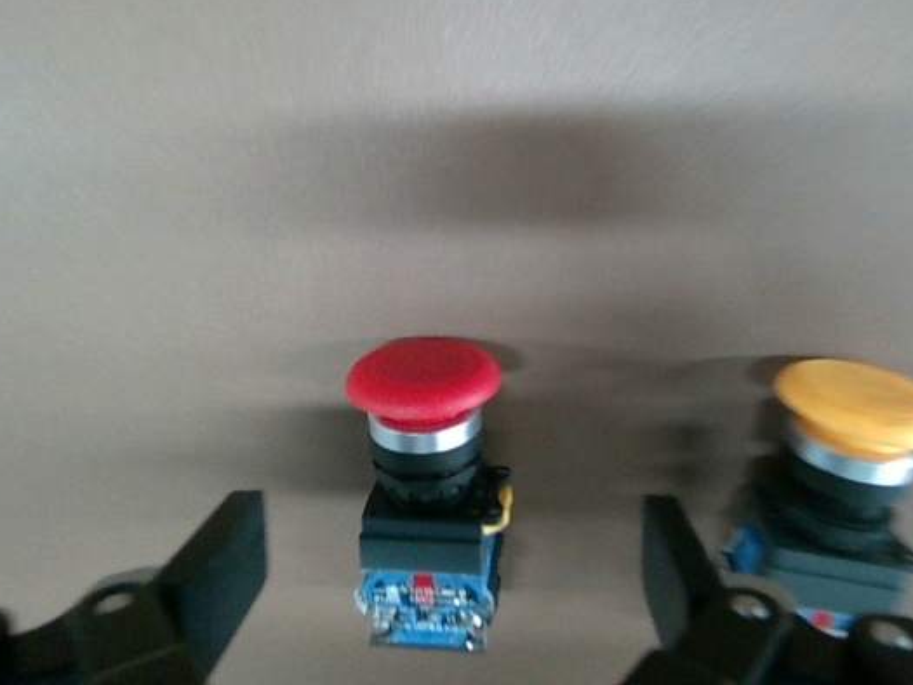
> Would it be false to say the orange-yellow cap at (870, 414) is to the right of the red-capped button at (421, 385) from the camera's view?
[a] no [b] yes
a
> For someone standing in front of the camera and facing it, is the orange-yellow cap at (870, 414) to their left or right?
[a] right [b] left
b
